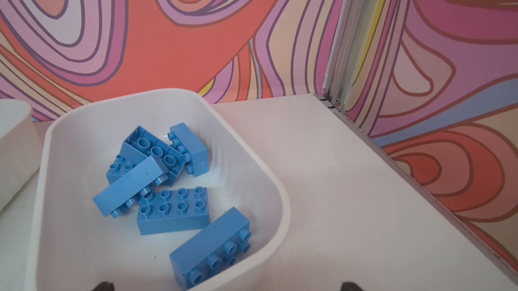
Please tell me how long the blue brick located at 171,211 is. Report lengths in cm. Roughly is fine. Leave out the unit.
6
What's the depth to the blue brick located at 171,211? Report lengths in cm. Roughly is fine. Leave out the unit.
22
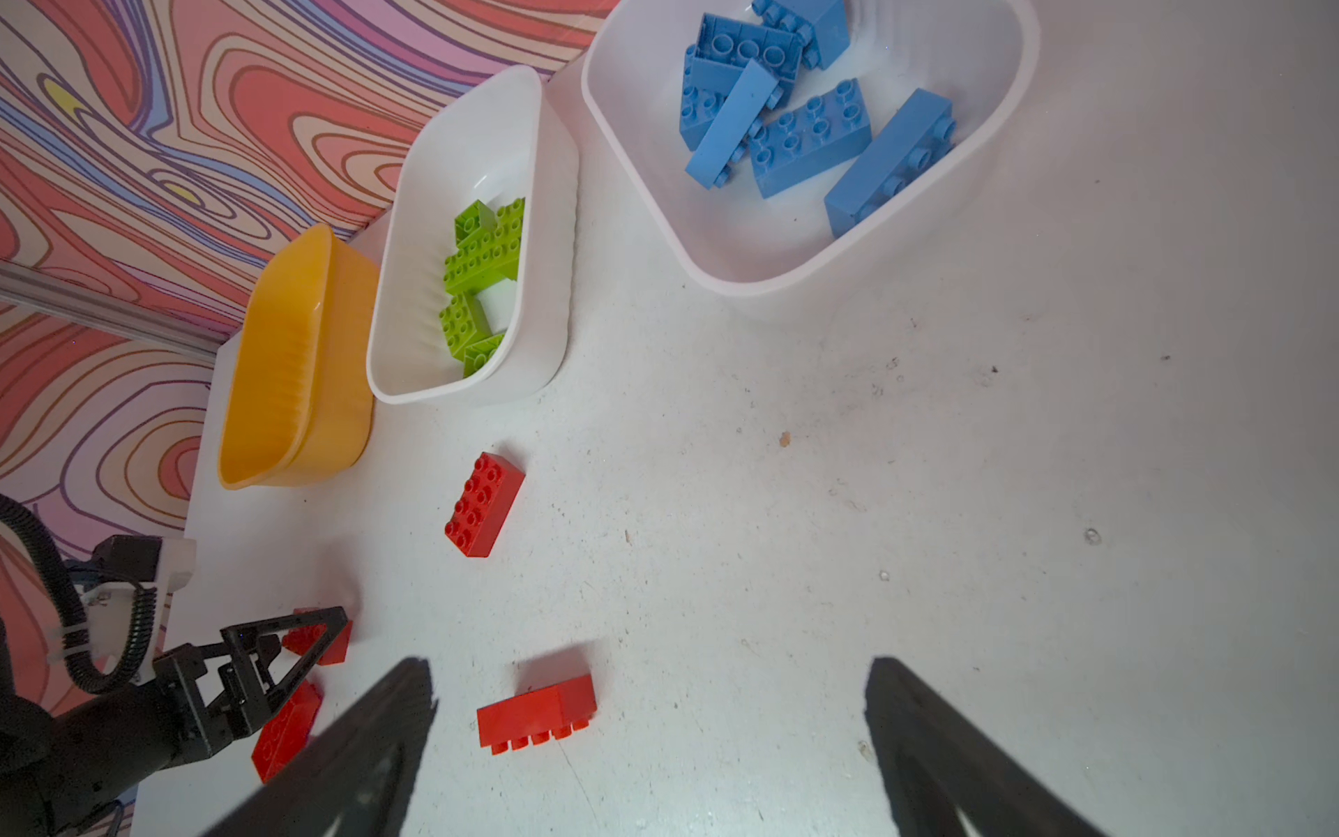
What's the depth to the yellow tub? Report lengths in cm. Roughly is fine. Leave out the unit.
53
